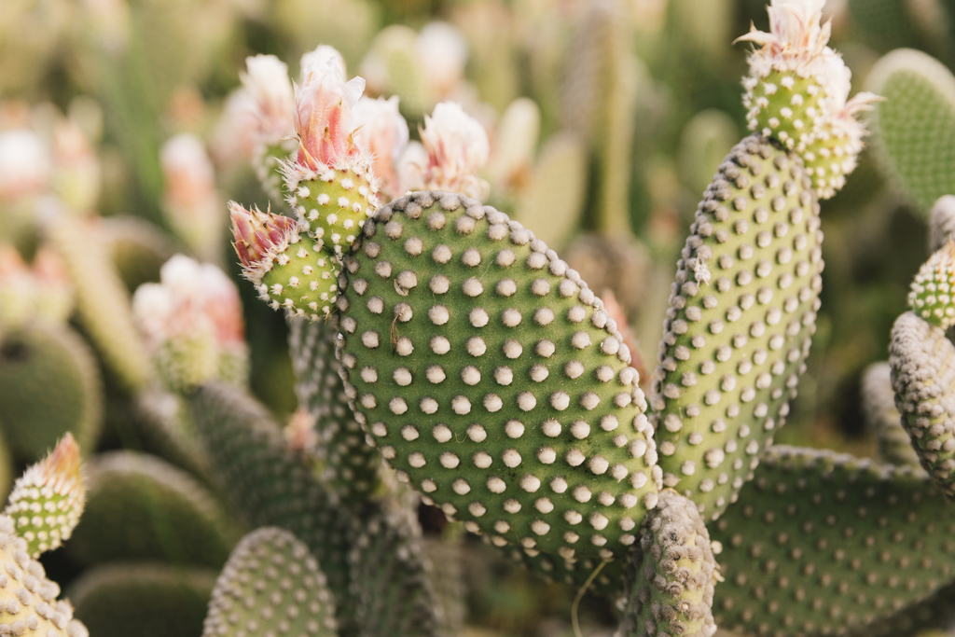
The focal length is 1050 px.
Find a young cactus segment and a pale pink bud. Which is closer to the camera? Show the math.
Young cactus segment: at (737, 324), depth ≈ 29.7 cm
Pale pink bud: at (325, 116), depth ≈ 26.9 cm
Comparison: 26.9 < 29.7
Closer: pale pink bud
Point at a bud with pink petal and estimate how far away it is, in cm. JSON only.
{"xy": [192, 325], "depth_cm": 38.9}
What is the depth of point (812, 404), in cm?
55.1
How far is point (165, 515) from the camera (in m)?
0.431
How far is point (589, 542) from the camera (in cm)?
29.2
